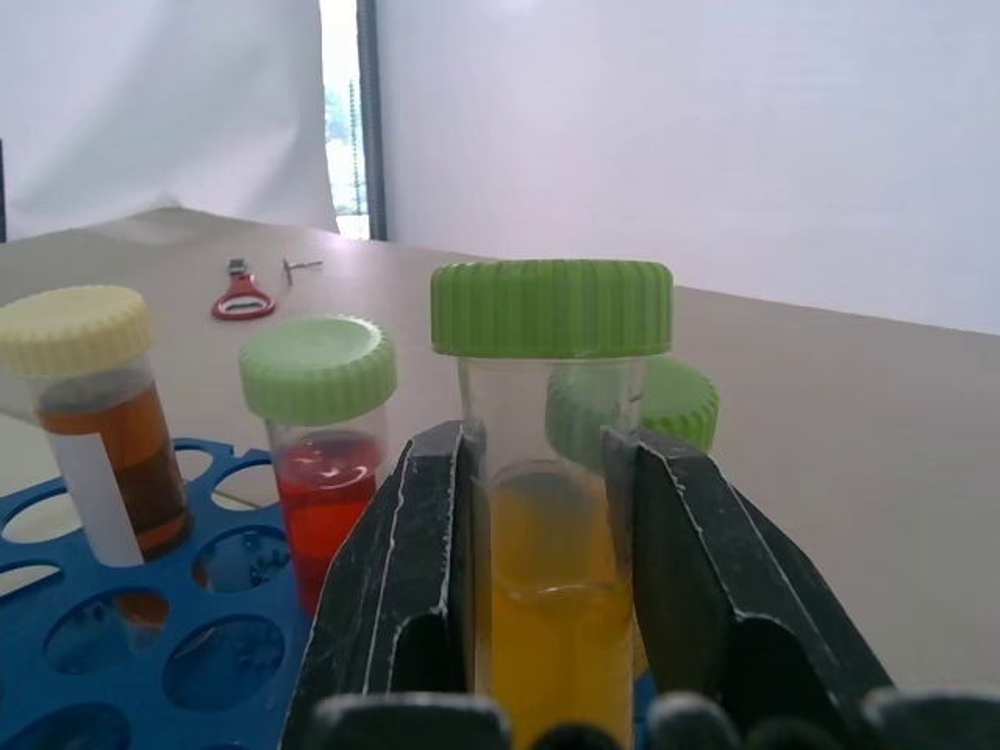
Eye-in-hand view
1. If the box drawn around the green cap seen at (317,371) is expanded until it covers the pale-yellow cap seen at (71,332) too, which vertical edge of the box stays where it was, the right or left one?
Right
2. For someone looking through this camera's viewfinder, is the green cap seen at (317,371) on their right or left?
Left
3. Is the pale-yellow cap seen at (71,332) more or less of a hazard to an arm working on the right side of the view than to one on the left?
Less
